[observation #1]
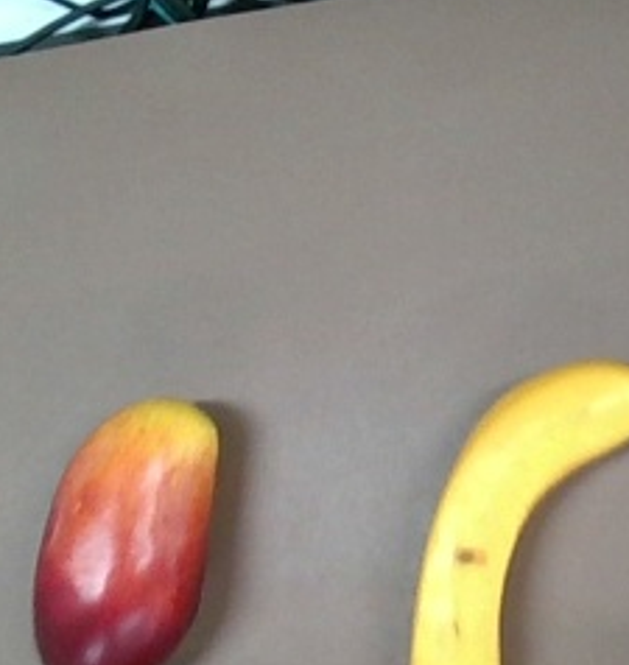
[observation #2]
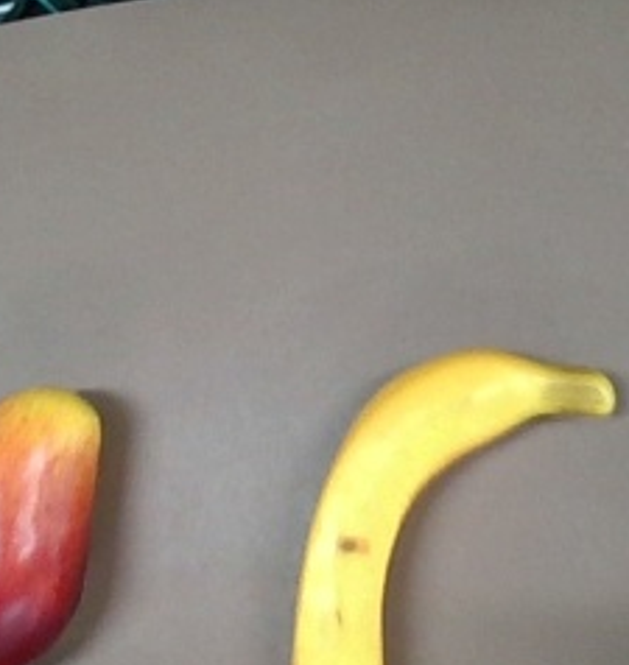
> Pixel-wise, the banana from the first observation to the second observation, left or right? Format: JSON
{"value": "left"}
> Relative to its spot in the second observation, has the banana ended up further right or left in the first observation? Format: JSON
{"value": "right"}
